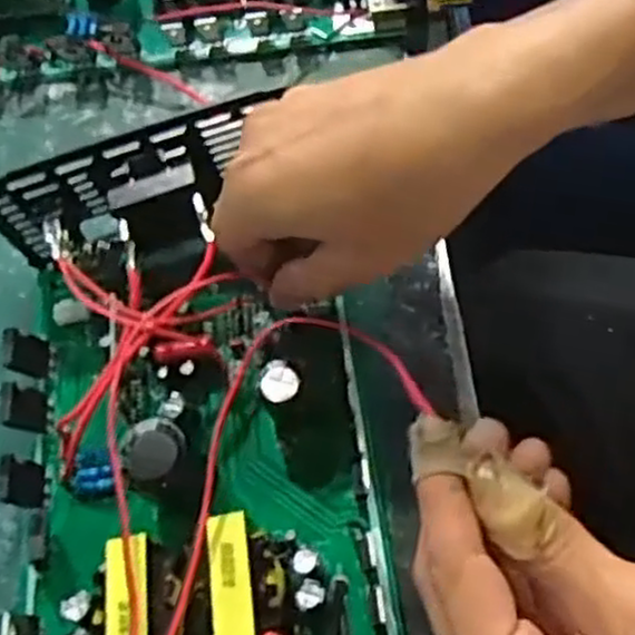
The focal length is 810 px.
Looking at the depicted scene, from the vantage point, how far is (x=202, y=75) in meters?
0.41

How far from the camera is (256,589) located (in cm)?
27.7

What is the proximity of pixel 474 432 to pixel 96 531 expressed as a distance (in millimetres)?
145

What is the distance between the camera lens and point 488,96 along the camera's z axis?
23.9cm

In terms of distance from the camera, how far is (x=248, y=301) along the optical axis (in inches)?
13.81

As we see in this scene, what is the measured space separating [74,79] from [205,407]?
18.8 centimetres

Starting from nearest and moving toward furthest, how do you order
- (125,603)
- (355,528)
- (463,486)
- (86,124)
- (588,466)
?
(463,486), (125,603), (355,528), (86,124), (588,466)

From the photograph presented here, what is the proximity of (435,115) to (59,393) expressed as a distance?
19.6 cm

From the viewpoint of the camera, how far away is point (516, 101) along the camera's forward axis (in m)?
0.24

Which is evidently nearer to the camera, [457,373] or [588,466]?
[457,373]

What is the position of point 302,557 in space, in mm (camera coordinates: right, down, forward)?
(-3, 79, 290)

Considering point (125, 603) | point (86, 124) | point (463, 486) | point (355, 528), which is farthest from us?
point (86, 124)

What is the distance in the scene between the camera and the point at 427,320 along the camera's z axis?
340 millimetres

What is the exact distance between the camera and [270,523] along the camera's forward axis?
1.035 ft

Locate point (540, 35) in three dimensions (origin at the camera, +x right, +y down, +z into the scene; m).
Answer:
(0.071, -0.090, 0.245)

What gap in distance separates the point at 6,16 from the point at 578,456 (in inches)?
15.57

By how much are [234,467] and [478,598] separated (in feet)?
0.40

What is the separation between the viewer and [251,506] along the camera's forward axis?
0.32m

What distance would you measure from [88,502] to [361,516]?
0.330 feet

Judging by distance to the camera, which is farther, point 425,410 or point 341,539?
point 341,539

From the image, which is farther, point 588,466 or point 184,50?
point 588,466

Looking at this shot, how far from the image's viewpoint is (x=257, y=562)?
0.923 ft

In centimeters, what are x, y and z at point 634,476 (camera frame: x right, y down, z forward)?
(18.1, 9.0, 45.9)
